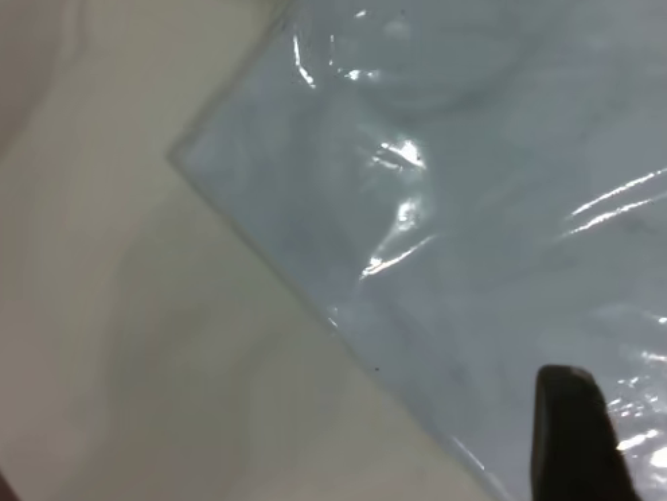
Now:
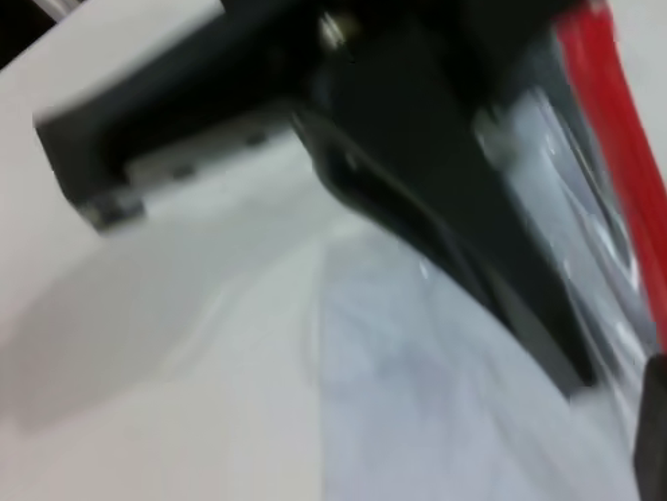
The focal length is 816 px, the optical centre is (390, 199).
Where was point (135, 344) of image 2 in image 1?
[91, 165]
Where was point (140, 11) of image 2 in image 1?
out of view
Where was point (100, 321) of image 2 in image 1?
[41, 157]
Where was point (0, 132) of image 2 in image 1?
out of view
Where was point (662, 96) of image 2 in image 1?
out of view
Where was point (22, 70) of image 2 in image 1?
out of view
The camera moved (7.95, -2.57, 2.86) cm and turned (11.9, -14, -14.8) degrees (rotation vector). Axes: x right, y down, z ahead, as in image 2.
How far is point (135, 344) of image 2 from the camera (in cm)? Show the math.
Match in image 1: (91, 165)
Lens distortion: small
Without the rotation = (91, 165) rotated by (-11.9, 14, 14.8) degrees = (296, 285)
Shift in x = 296 − 135 = 161 px
Pixels from centre = 296 − 390 = -94 px
Depth = (focal length × move right − pixels from centre × move ahead) ÷ shift = (816 × 7.95 − (-94) × 2.86) ÷ 161 = (6487.2 − (-268.84)) ÷ 161 = 6756.04 ÷ 161 = 42.0 cm
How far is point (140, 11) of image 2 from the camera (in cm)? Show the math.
Match in image 1: out of view, so can't triangulate
Depth by eye ≈ 58.9 cm
